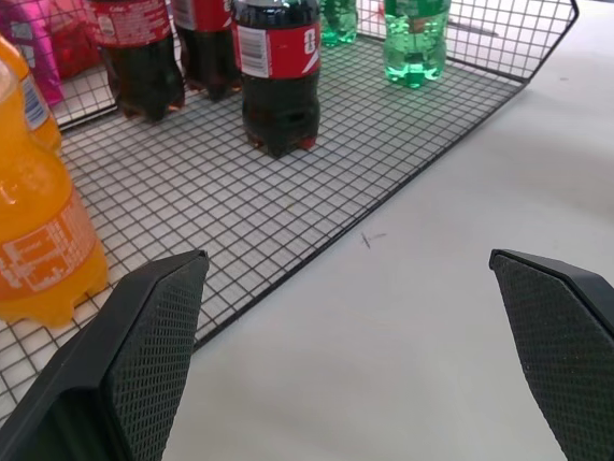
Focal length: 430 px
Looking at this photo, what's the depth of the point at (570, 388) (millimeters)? Around 74 mm
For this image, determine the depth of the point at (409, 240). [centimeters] Around 26.0 cm
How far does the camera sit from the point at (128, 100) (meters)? Around 0.346 m
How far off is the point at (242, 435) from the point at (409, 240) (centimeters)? Around 14.6 cm
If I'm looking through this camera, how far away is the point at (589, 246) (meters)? Around 0.254 m
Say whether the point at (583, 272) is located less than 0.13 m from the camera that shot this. Yep
